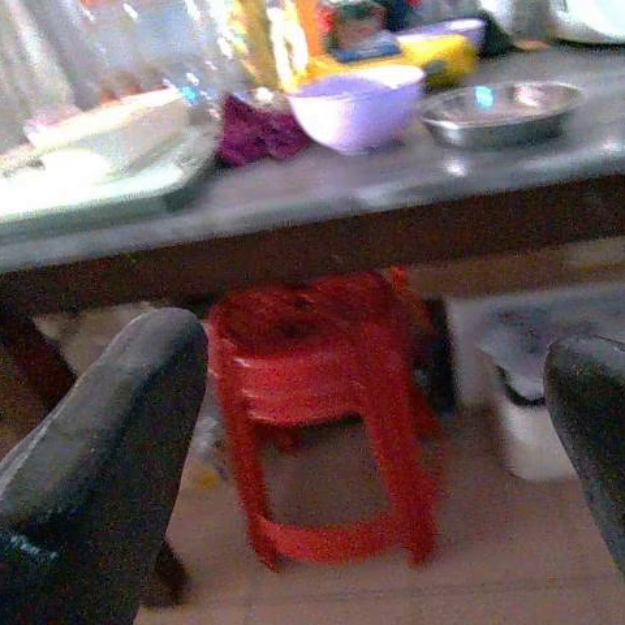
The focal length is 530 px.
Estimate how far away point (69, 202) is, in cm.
51.0
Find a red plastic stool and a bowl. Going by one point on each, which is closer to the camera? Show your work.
Red plastic stool: pixel (317, 352), depth ≈ 73.4 cm
Bowl: pixel (357, 111), depth ≈ 50.0 cm
Compare the depths: 50.0 < 73.4
Closer: bowl
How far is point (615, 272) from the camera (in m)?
1.038
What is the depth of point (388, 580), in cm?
91.8
